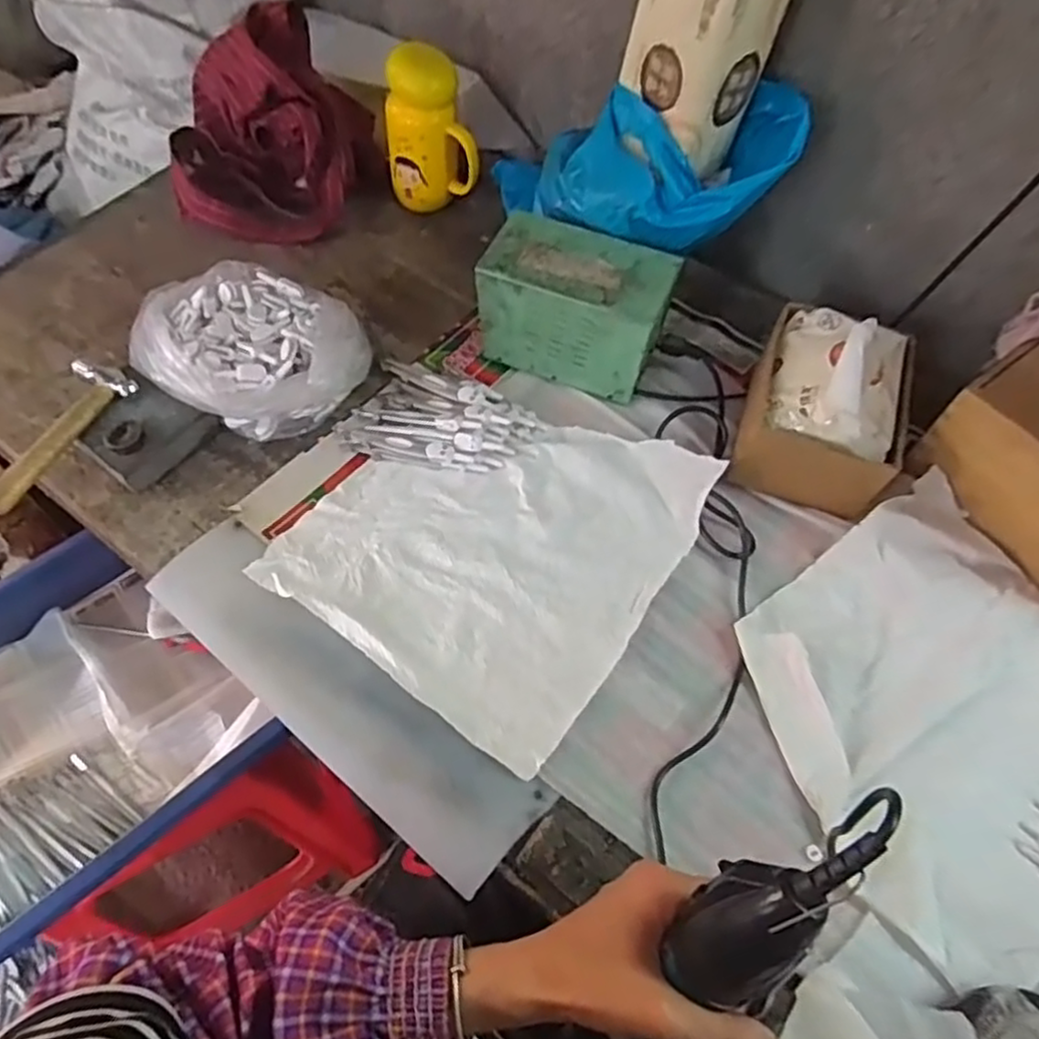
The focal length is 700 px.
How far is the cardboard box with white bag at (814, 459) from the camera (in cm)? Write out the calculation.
Edge pixels: (901, 335), (849, 522)
Real span: about 15.9 cm
Span in the image = sqrt((901 - 849)^2 + (522 - 335)^2) = 194 px
Depth = focal length * real span / span in the image = 700 * 15.9 / 194 = 57.4 cm
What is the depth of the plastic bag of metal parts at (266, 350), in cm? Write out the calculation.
Edge pixels: (153, 290), (348, 399)
Real span: about 20.0 cm
Span in the image = sqrt((348 - 153)^2 + (399 - 290)^2) = 223 px
Depth = focal length * real span / span in the image = 700 * 20.0 / 223 = 62.8 cm
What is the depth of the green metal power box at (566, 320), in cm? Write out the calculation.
Edge pixels: (475, 269), (659, 332)
Real span: about 17.5 cm
Span in the image = sqrt((659 - 475)^2 + (332 - 269)^2) = 194 px
Depth = focal length * real span / span in the image = 700 * 17.5 / 194 = 63.1 cm
